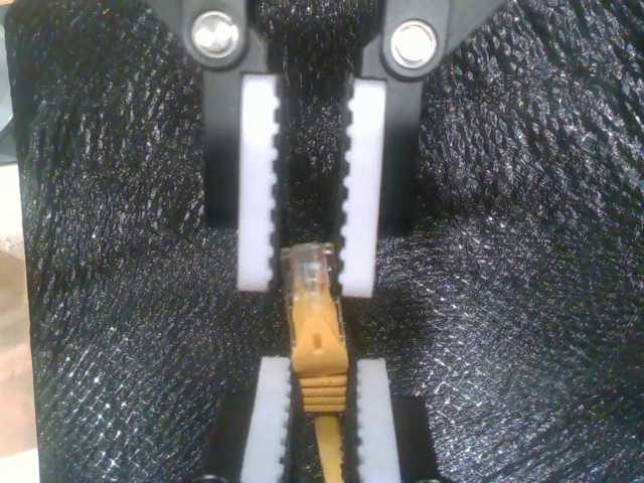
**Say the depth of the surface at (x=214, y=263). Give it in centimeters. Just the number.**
43

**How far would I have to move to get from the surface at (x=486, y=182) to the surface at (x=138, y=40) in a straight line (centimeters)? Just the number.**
26

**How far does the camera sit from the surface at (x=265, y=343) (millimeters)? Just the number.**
417

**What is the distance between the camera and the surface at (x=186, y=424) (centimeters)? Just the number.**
42

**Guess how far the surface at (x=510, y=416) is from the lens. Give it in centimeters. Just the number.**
40

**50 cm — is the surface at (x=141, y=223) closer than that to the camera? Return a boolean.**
True

